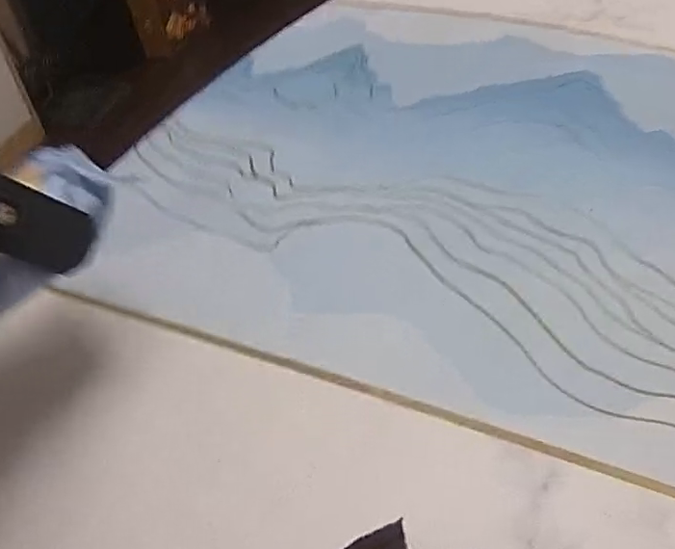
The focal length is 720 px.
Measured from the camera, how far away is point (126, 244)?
32.0 centimetres

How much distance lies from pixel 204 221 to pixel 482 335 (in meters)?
0.140

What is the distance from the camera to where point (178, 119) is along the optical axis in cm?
39.6

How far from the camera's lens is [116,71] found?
2188 mm

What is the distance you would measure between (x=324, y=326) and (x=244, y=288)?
41 millimetres

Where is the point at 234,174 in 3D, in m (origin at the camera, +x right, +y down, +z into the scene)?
(-0.049, -0.049, 0.343)

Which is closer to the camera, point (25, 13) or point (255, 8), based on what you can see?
point (25, 13)

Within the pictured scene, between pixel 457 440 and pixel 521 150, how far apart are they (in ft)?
0.519

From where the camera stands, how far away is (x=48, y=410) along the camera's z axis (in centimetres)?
25.7

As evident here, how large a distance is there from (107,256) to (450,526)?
0.657 feet

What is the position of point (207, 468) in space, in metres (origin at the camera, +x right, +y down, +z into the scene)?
(-0.043, 0.062, 0.226)

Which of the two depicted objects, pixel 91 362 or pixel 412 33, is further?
pixel 412 33

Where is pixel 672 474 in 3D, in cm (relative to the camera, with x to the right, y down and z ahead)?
(10.1, 5.7, 19.5)

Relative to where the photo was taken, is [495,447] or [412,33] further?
[412,33]

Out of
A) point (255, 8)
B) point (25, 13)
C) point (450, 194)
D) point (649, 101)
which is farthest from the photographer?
point (255, 8)

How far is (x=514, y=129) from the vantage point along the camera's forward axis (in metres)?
0.335

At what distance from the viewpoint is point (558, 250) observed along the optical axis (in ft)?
0.889

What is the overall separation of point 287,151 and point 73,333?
0.134 meters

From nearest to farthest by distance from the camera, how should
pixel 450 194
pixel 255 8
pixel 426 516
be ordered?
pixel 426 516 < pixel 450 194 < pixel 255 8

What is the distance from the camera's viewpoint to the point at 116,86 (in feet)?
6.915

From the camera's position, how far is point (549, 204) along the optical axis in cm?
29.1

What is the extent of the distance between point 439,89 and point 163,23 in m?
2.010

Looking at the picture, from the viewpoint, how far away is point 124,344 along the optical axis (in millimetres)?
274
